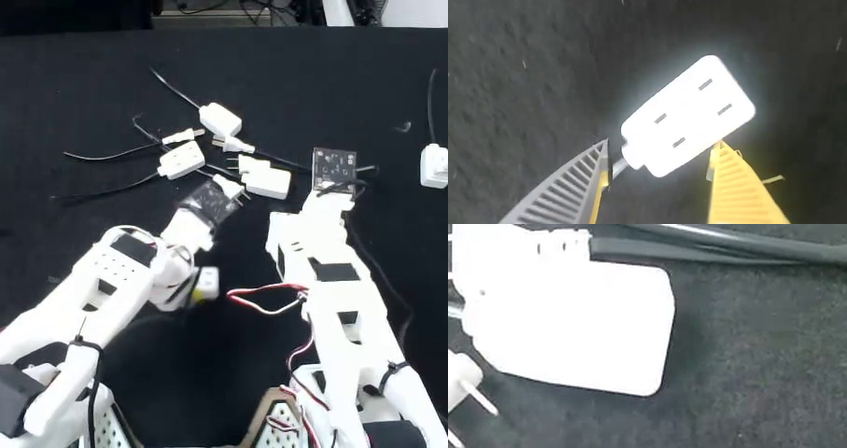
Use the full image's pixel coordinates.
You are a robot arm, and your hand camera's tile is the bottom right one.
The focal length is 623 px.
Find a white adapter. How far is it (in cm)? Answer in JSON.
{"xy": [569, 321], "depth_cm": 16.4}
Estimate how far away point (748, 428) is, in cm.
16.8
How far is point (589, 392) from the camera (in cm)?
17.7
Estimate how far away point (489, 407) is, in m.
0.17
